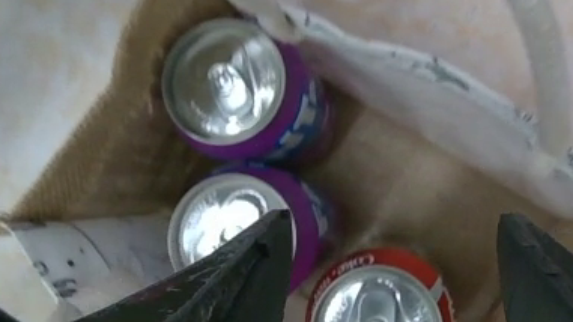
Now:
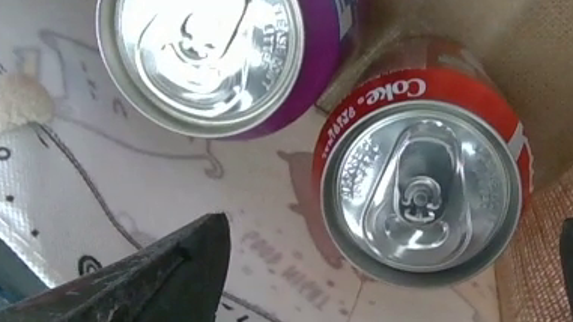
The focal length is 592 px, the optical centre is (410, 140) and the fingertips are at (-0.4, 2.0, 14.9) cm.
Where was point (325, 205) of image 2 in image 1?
out of view
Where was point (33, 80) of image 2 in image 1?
[129, 270]
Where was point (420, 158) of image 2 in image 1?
[374, 304]
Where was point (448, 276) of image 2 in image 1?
out of view
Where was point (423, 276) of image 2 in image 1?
out of view
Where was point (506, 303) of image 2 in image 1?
out of view
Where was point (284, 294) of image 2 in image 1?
out of view
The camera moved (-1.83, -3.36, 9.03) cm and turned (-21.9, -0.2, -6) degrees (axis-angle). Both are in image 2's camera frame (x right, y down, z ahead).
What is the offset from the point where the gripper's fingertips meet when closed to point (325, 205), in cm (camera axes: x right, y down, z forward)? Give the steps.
Match in image 1: out of view, so can't triangulate
Estimated depth ≈ 15.6 cm
Right of the camera = (x - centre x) * depth / focal length = (325 - 410) * 15.6 / 592 = -2.2 cm
Down from the camera = (y - centre y) * depth / focal length = (205 - 140) * 15.6 / 592 = 1.7 cm
Offset = (right, down, depth) - fingertips = (-2.2, 1.7, 15.6) - (-0.4, 2.0, 14.9) = (-1.8, -0.3, 0.7) cm
Would closing now pinch that exact spot? maybe
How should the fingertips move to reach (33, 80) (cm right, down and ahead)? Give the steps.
Match in image 1: (129, 270)
Lens distortion: small
Without the rotation = (129, 270) rotated by (21.9, 0.2, 6) degrees = (132, 11)
Shift in x = 132 - 33 = 99 px
Pixels from centre = 132 - 410 = -278 px
Depth = (focal length * move right - pixels from centre * move ahead) / shift = (592 * (-1.83) - (-278) * 9.03) / 99 = (-1083.36 - (-2510.34)) / 99 = 1426.98 / 99 = 14.4 cm
Right of the camera = (x - centre x) * depth / focal length = (33 - 410) * 14.4 / 592 = -9.2 cm
Down from the camera = (y - centre y) * depth / focal length = (80 - 140) * 14.4 / 592 = -1.5 cm
Offset = (right, down, depth) - fingertips = (-9.2, -1.5, 14.4) - (-0.4, 2.0, 14.9) = (-8.8, -3.5, -0.5) cm
Would closing now pinch that exact spot? no
